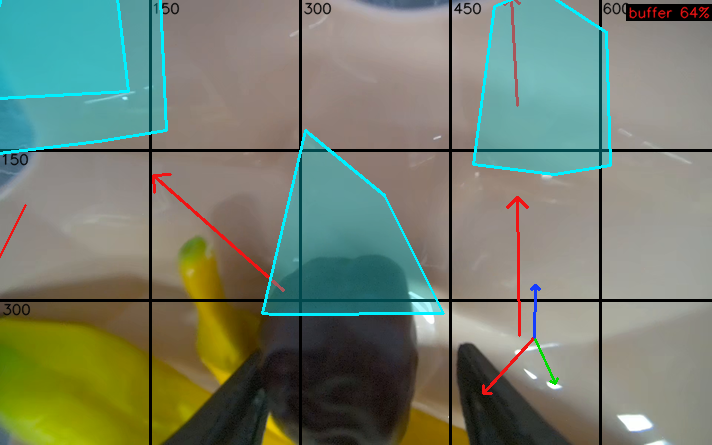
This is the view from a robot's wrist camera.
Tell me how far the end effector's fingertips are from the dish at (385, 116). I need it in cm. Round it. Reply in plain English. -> Roughly 8 centimetres.
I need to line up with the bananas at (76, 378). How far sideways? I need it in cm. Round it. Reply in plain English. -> Best guess: 10 centimetres left.
